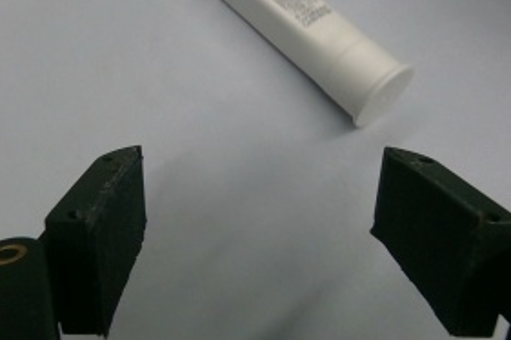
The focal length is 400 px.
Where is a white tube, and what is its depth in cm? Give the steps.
Location: (315, 31)
Edge pixels: (284, 54), (329, 6)
Size in the image = sqrt((329 - 284)^2 + (54 - 6)^2) = 66 px
Real size: about 2.4 cm
Depth = focal length * real size / size in the image = 400 * 2.4 / 66 = 14.5 cm
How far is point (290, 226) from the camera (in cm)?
13.5
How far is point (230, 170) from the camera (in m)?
0.145
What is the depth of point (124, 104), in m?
0.159
